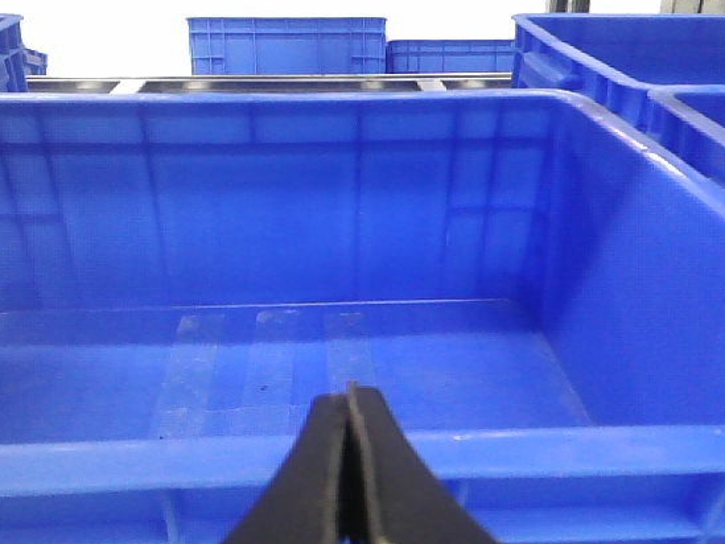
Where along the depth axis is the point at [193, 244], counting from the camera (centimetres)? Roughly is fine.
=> Depth: 42 cm.
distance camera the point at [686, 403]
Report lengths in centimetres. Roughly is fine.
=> That's 28 cm.
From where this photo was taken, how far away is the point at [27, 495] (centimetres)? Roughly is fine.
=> About 14 cm from the camera.
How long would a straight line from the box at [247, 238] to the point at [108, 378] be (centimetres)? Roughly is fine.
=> Roughly 12 cm.
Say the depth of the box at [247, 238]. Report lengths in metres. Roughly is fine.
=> Looks like 0.42 m.
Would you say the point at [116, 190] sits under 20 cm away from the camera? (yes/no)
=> No
